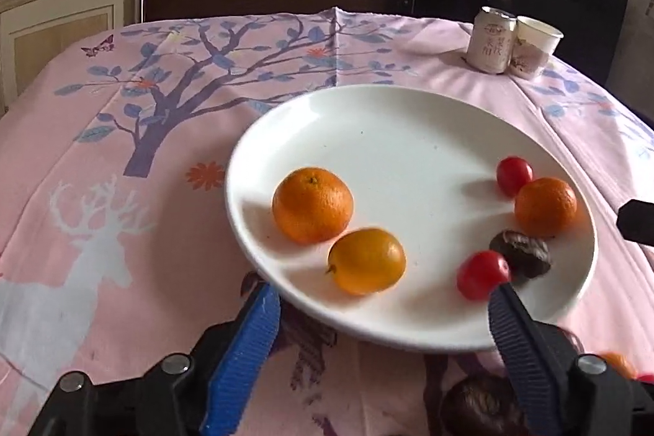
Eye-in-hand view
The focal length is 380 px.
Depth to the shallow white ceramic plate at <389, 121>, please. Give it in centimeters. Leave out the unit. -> 34.2
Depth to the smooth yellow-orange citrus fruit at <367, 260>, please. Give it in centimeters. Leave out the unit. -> 19.2
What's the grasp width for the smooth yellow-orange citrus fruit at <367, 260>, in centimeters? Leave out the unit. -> 4.0
